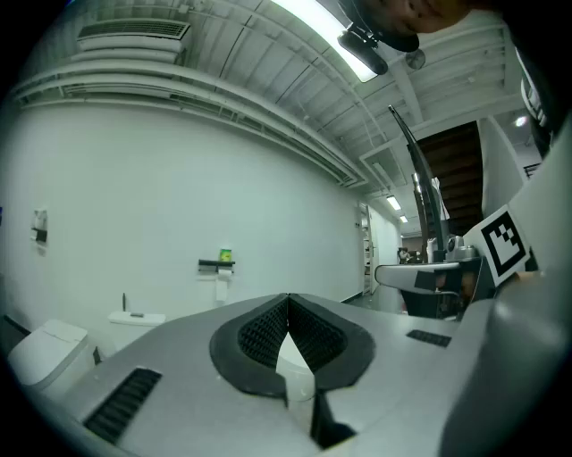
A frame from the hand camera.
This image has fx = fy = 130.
What's the distance between the point at column 179, row 273 and the point at column 198, row 206 (meters)? Answer in JSON. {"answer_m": 0.58}
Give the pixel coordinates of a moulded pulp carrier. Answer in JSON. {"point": null}
